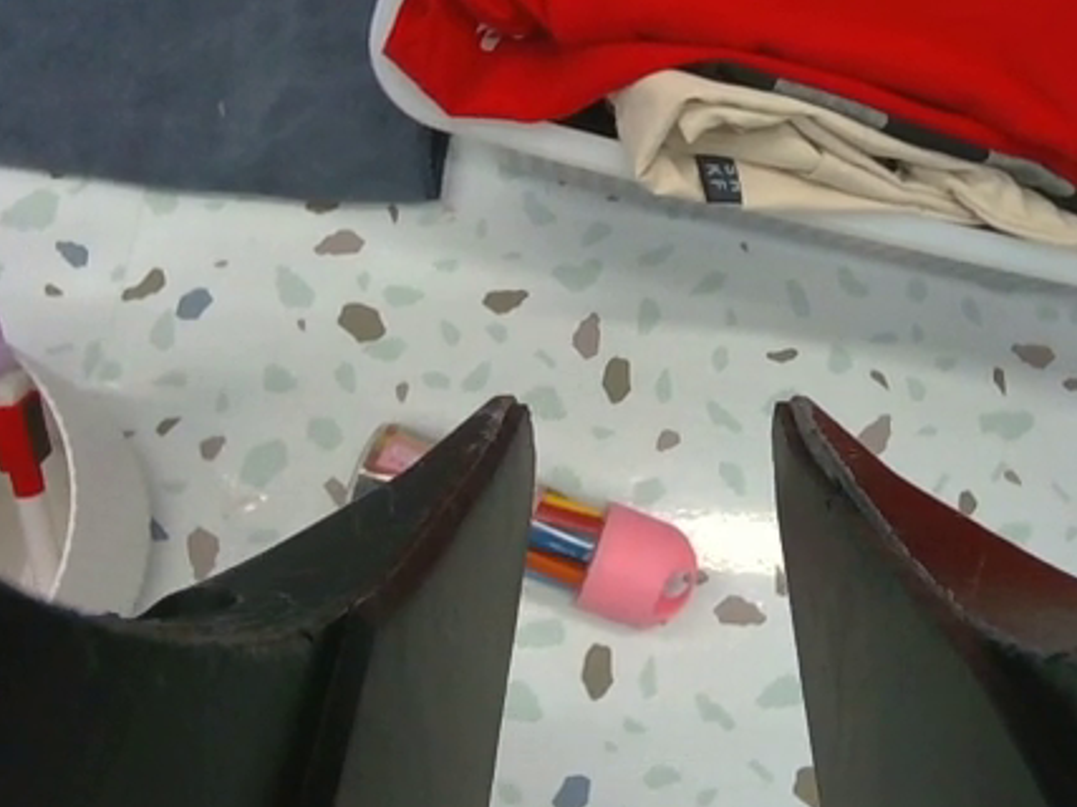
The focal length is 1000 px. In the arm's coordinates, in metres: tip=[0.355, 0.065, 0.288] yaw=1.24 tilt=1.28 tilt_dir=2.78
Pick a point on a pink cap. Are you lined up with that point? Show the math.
Pink cap: pixel (641, 571)
Where the gripper would land if it went straight down: (587, 591)
Error right in the image ≈ 0.020 m
Error up in the image ≈ 0.007 m
Image right, in the arm's axes = (cos(yaw), sin(yaw)) = (cos(1.24), sin(1.24)) = (0.325, 0.946)
Image up, in the arm's axes = (-sin(yaw), cos(yaw)) = (-0.946, 0.325)
Move = error right * image right + error up * image up = 0.020 * (0.325, 0.946) + 0.007 * (-0.946, 0.325) = (0.000, 0.021) m
Target = tip + move = (0.355, 0.065) + (0.000, 0.021) = (0.355, 0.086) m
Length of the move = sqrt(0.000^2 + 0.021^2) = 0.021 m
Lined up (within 0.02 m)? 0.021 >= 0.02, so no
